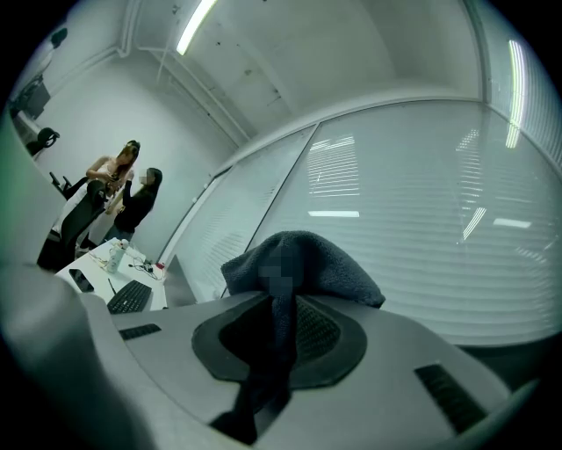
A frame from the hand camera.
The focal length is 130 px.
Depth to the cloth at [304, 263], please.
~3.7 inches.
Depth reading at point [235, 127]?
~99.9 inches.
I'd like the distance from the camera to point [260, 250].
~4.0 inches.
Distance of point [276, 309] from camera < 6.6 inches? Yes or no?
Yes.
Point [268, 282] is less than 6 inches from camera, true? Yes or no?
Yes.
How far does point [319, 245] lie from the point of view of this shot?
~3.5 inches.
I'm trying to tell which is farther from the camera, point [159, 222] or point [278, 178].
Point [159, 222].
